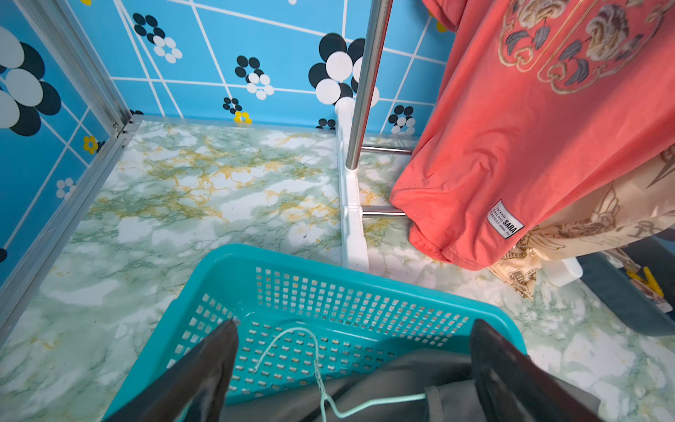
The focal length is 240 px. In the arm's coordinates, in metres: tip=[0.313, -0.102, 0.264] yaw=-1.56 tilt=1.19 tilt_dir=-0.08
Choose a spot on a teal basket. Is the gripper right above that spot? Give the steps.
Teal basket: pixel (373, 318)
Spot straight below the gripper: (308, 385)
Offset right in the image ≈ 0.075 m
Offset up in the image ≈ 0.062 m
Image right, in the arm's axes = (cos(yaw), sin(yaw)) = (cos(-1.56), sin(-1.56)) = (0.011, -1.000)
Image up, in the arm's axes = (-sin(yaw), cos(yaw)) = (1.000, 0.011)
Move = offset right × image right + offset up × image up = 0.075 × (0.011, -1.000) + 0.062 × (1.000, 0.011) = (0.063, -0.074) m
Target = tip + move = (0.313, -0.102) + (0.063, -0.074) = (0.376, -0.176) m
Length of the move = √(0.063² + (-0.074)²) = 0.097 m
Lined up (within 0.02 m)? 0.097 ≥ 0.02, so no
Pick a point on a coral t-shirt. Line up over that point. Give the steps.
Coral t-shirt: pixel (554, 112)
Spot straight below the gripper: (308, 385)
Offset right in the image ≈ 0.268 m
Offset up in the image ≈ 0.247 m
Image right, in the arm's axes = (cos(yaw), sin(yaw)) = (cos(-1.56), sin(-1.56)) = (0.011, -1.000)
Image up, in the arm's axes = (-sin(yaw), cos(yaw)) = (1.000, 0.011)
Move = offset right × image right + offset up × image up = 0.268 × (0.011, -1.000) + 0.247 × (1.000, 0.011) = (0.250, -0.265) m
Target = tip + move = (0.313, -0.102) + (0.250, -0.265) = (0.563, -0.367) m
Length of the move = √(0.250² + (-0.265)²) = 0.364 m
Lined up to begin with (within 0.02 m)? 0.364 ≥ 0.02, so no
